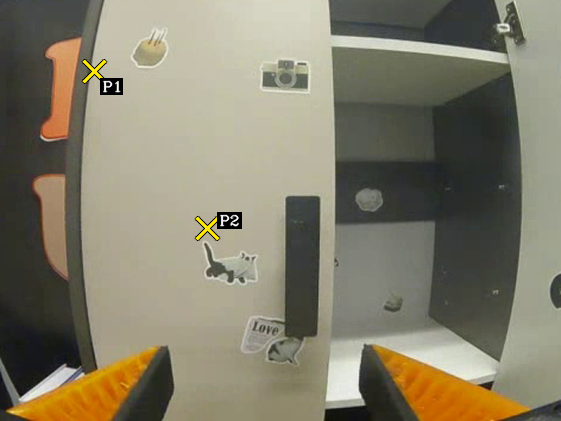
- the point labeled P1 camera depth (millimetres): 343
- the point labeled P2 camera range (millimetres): 362
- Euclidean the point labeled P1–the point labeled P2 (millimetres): 224
